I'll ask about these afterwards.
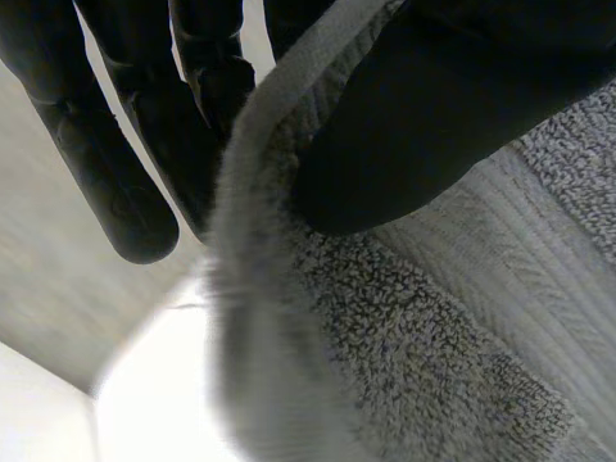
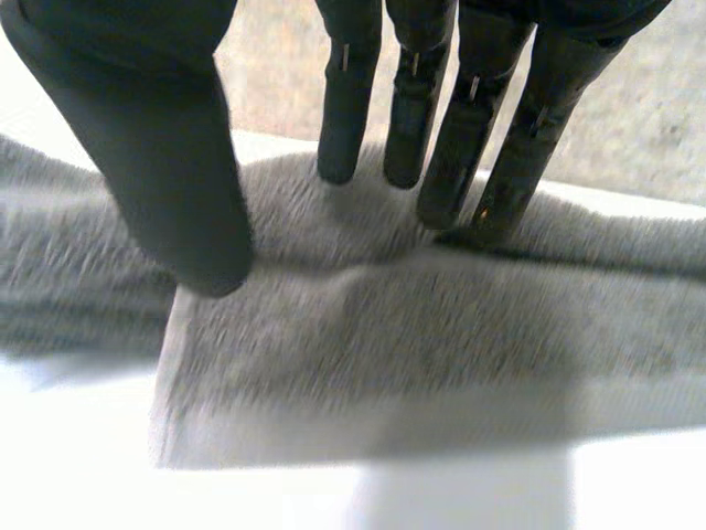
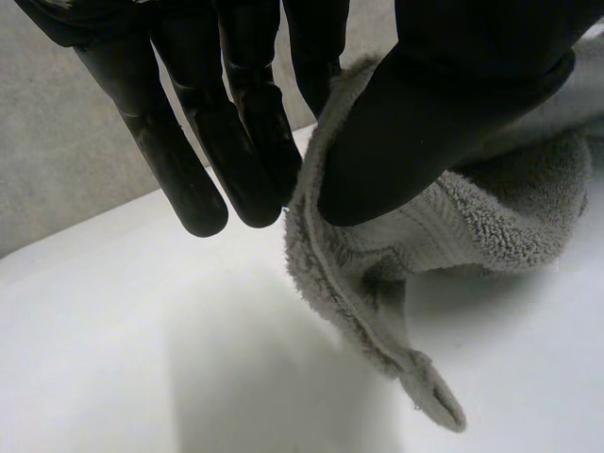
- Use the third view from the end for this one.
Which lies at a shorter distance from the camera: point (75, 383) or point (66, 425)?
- That would be point (66, 425).
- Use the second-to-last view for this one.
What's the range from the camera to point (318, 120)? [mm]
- About 687 mm from the camera.
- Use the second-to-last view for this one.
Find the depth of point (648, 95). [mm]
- 463 mm from the camera.
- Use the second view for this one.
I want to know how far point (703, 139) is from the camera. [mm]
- 452 mm or so.
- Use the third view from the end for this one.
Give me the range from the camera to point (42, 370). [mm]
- Its depth is about 639 mm.
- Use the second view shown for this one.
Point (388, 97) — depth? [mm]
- I'd estimate 612 mm.
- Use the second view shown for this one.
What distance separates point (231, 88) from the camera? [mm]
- I'd estimate 759 mm.
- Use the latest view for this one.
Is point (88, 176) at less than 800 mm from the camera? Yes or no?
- yes
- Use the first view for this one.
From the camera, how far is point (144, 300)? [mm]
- Roughly 701 mm from the viewpoint.
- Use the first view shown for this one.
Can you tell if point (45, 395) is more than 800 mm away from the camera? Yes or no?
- no
